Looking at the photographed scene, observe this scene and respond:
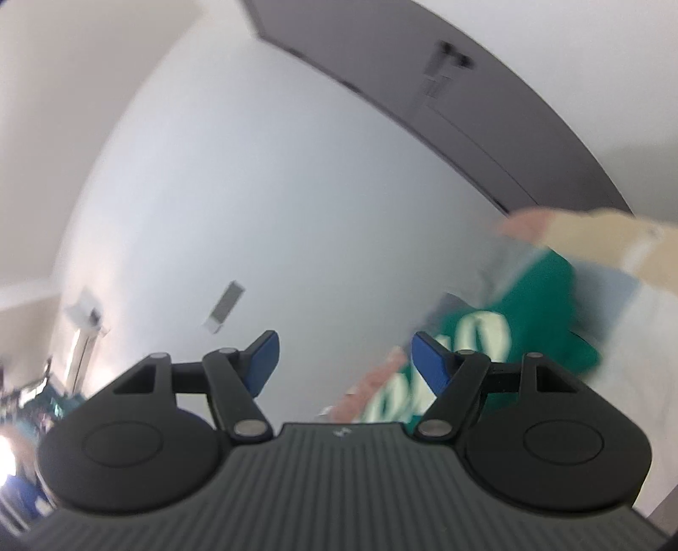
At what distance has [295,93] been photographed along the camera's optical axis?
5.146ft

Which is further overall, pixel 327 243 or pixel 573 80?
pixel 327 243

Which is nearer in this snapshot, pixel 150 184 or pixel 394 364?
pixel 394 364

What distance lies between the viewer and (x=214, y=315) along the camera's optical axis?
163.3 cm

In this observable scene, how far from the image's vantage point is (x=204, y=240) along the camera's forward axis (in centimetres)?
161.5

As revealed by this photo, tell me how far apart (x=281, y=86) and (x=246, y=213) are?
0.762 m

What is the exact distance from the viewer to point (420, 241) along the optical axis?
161.0cm

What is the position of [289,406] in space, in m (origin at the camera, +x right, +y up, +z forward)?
(-0.322, -0.845, 1.662)

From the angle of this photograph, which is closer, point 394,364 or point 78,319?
point 394,364

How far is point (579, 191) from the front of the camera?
89.5 cm

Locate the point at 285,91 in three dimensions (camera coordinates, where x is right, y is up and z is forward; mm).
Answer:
(-333, 960, 1567)

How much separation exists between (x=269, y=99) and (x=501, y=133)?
123.8 centimetres

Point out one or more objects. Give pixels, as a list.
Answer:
- green garment (521, 313)

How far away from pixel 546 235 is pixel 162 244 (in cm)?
181.8

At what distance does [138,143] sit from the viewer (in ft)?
5.100

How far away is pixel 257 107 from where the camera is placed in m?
1.573

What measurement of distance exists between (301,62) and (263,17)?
0.371 meters

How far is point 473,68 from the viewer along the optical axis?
31.45 inches
